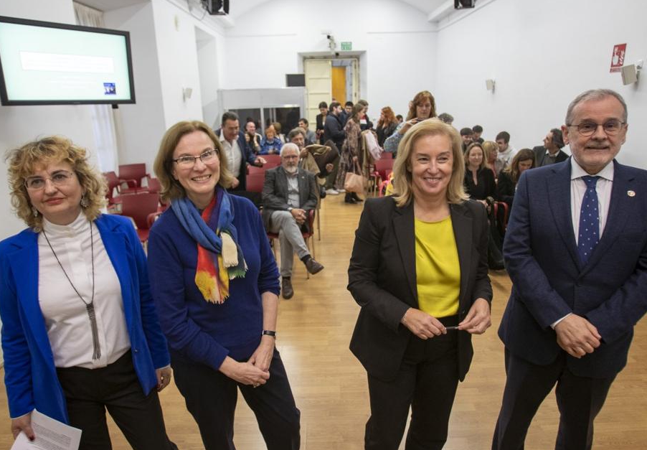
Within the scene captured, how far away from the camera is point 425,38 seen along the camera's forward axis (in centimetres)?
1219

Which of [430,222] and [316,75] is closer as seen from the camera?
[430,222]

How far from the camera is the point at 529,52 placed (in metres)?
6.99

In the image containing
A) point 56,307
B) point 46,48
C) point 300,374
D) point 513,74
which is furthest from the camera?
point 513,74

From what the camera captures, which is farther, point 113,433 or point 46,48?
point 46,48

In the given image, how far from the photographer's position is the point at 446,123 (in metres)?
1.53

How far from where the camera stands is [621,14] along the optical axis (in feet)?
15.7

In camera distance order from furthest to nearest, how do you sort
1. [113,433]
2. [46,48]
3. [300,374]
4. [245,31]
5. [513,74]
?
1. [245,31]
2. [513,74]
3. [46,48]
4. [300,374]
5. [113,433]

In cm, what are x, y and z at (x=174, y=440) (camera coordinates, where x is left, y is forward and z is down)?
(86, 224, 124)

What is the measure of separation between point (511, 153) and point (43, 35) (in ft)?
20.4

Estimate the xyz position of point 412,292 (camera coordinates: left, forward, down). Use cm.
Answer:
(-33, 146, 25)

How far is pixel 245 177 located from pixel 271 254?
12.2 ft

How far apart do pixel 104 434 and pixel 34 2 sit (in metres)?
4.16

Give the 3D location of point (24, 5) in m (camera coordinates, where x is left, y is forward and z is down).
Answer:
(2.76, 3.60, -2.02)

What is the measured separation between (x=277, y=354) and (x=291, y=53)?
12.1 meters

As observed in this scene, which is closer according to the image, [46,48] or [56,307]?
[56,307]

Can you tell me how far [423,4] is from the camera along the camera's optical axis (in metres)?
11.4

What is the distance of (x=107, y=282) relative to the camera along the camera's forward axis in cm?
141

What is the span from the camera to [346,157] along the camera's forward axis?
8.01 meters

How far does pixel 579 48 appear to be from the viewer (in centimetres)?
559

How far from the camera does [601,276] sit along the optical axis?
4.79 feet

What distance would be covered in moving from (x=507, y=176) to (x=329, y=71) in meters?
9.74

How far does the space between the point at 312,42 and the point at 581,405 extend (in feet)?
40.9
